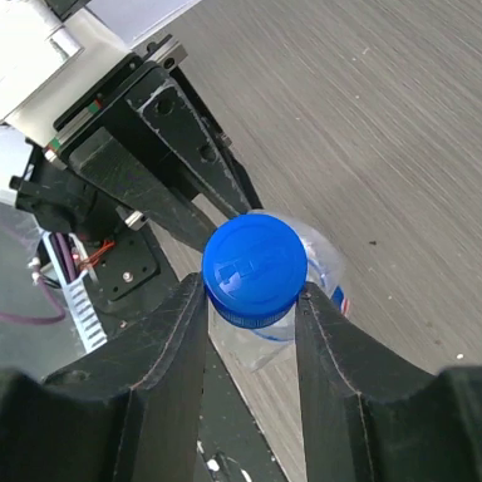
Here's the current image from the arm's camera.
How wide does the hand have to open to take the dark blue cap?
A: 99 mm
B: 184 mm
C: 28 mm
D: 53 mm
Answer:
C
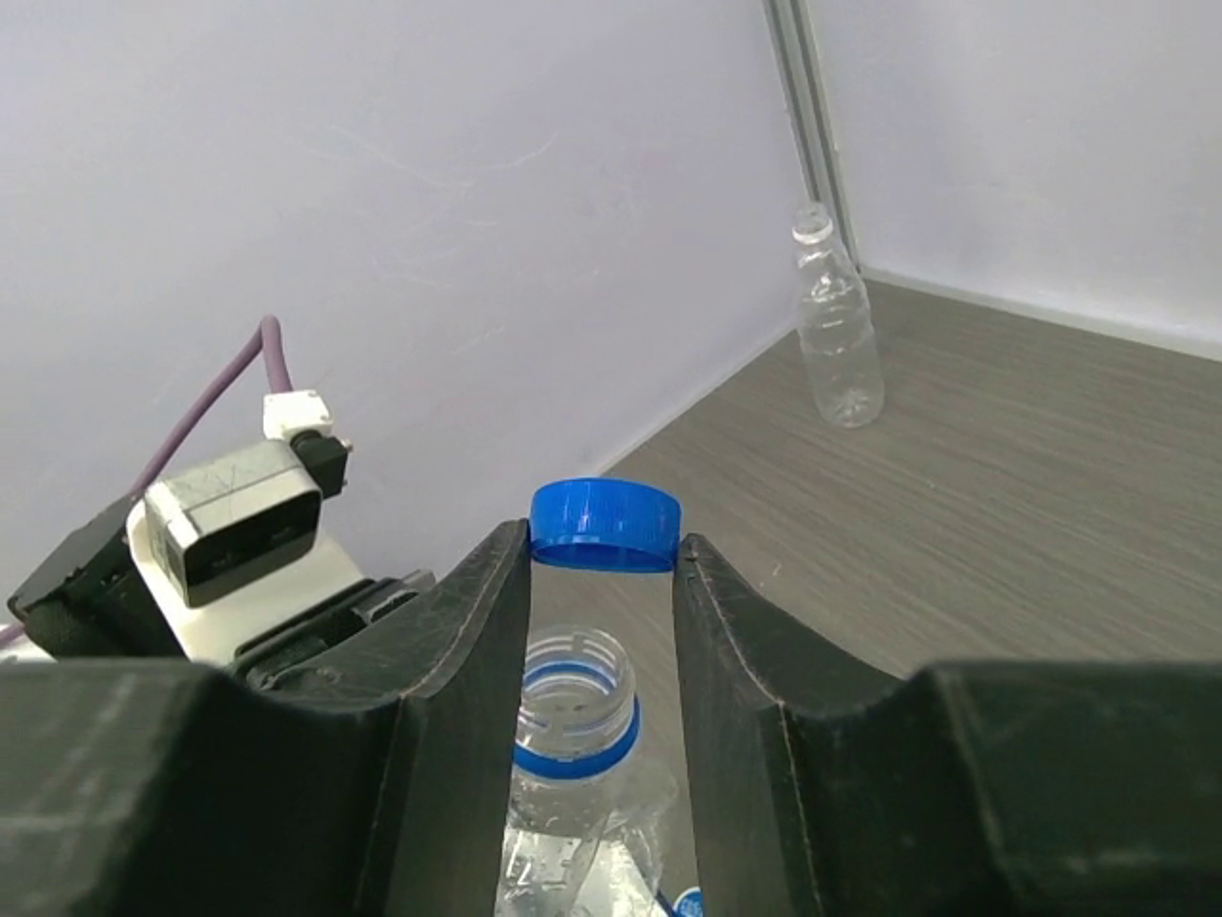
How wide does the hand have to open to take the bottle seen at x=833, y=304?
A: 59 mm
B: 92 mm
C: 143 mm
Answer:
A
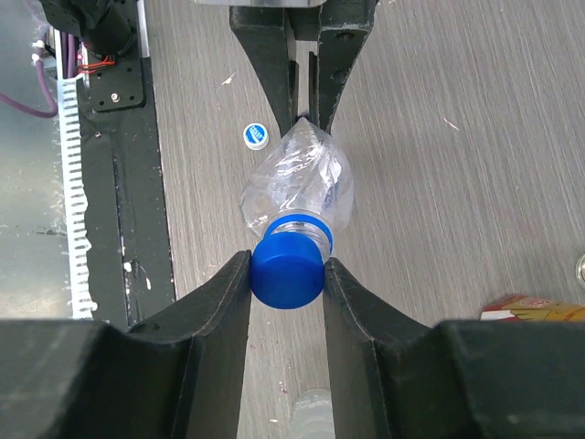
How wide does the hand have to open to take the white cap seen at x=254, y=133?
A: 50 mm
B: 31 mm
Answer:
B
